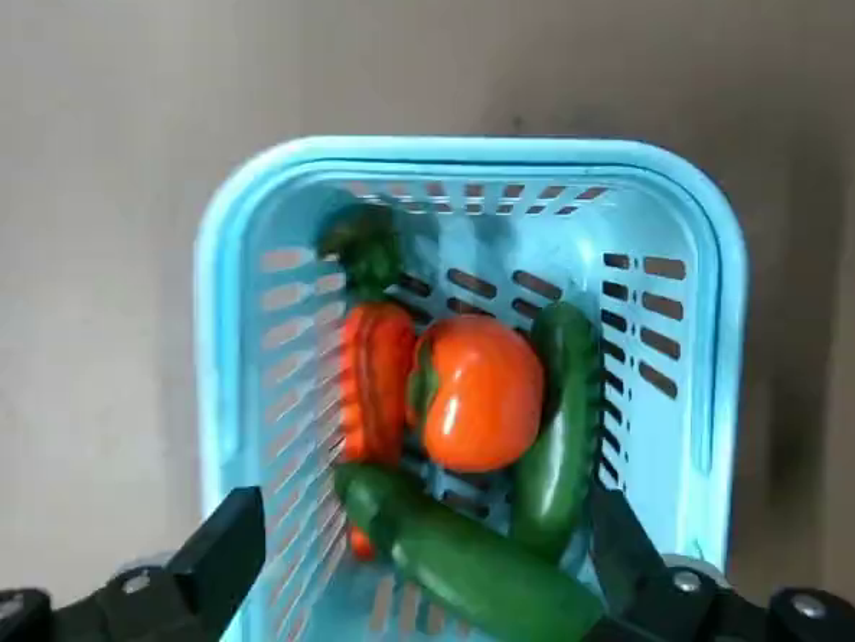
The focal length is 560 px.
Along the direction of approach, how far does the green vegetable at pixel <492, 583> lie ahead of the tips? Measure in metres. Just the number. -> 0.12
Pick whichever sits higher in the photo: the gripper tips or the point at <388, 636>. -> the gripper tips
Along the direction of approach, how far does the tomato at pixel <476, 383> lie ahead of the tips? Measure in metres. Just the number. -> 0.13
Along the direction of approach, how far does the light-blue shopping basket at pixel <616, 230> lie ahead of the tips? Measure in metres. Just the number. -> 0.15
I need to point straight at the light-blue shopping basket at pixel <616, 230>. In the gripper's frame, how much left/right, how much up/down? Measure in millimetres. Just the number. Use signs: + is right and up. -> 88, 74
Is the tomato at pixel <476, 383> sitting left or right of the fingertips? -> right
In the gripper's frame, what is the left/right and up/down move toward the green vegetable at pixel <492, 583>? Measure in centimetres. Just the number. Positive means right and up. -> 2, -11
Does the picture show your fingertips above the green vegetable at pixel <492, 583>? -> yes
